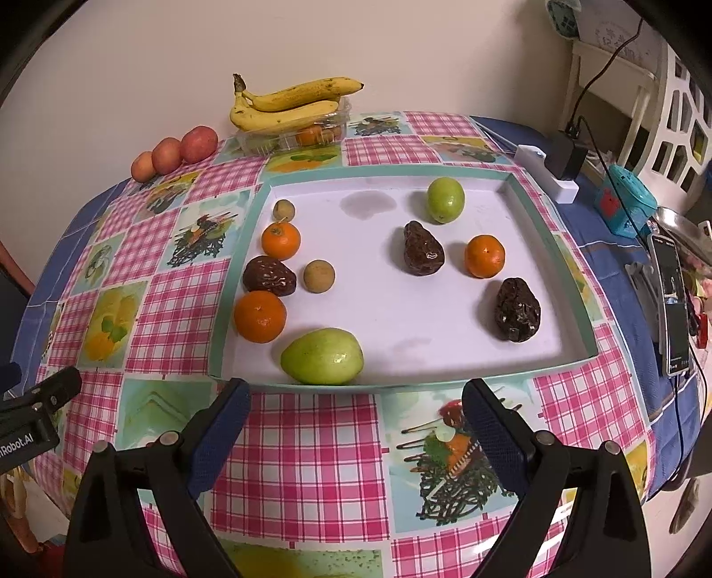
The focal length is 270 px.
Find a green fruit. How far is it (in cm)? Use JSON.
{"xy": [327, 356], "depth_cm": 15.9}
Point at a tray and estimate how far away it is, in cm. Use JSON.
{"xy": [421, 332], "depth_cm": 19.7}
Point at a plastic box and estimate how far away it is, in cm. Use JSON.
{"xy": [263, 143], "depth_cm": 34.6}
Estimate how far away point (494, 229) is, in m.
0.246
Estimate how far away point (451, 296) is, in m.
0.210
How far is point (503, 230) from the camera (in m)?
0.245
